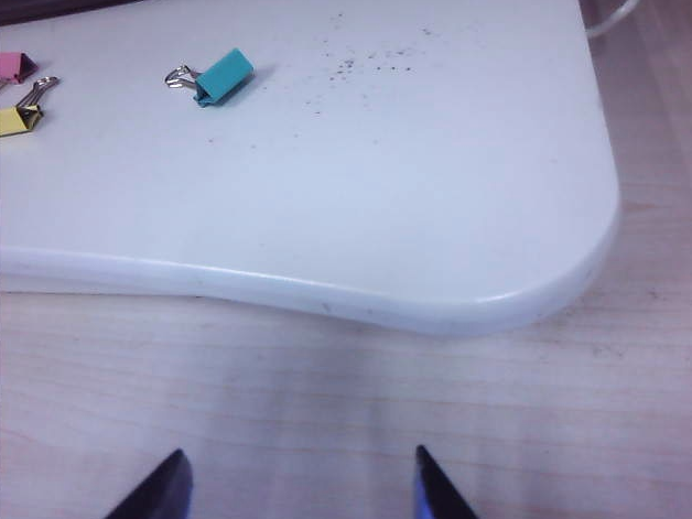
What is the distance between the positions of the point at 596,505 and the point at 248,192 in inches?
5.98

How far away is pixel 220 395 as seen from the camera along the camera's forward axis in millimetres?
197

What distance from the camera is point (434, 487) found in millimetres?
83

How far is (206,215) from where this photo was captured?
0.182 meters

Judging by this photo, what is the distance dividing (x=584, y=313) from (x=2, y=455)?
23.4 centimetres

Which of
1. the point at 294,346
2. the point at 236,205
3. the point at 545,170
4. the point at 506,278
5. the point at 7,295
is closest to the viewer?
the point at 506,278

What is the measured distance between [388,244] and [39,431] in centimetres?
16.3

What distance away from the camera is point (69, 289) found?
0.210 meters

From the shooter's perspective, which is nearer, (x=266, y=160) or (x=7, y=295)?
(x=266, y=160)

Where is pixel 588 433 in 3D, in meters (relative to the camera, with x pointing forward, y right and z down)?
(0.161, 0.078, 0.056)

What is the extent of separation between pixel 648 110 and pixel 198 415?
251 millimetres

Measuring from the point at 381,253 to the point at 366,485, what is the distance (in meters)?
0.077

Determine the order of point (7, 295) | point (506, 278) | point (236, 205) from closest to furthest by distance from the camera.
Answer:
point (506, 278)
point (236, 205)
point (7, 295)

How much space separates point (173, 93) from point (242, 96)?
3.9cm

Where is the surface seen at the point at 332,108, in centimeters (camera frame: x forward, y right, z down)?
(20.7, -0.6, -6.2)

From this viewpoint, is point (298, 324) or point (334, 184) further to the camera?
point (298, 324)

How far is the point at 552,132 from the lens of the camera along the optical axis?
0.170 metres

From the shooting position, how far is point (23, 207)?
8.22 inches

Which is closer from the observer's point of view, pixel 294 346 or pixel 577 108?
pixel 577 108

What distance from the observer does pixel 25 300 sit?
0.829ft

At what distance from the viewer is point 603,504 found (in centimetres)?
14.8

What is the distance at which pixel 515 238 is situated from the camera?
0.146 m

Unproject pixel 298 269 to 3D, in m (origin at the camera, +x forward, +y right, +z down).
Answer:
(0.157, -0.015, 0.003)
